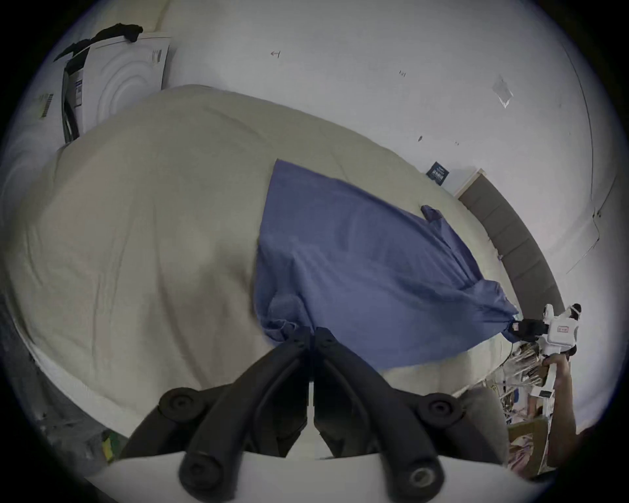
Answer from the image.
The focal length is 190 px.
(1) How much distance separates the camera from the surface at (247,113) in mm?
Solution: 466 mm
(2) How much distance separates the camera from the surface at (454,194) in mm?
Solution: 1196 mm
(3) How much distance separates the camera from the surface at (324,211) in mm?
Solution: 298 mm
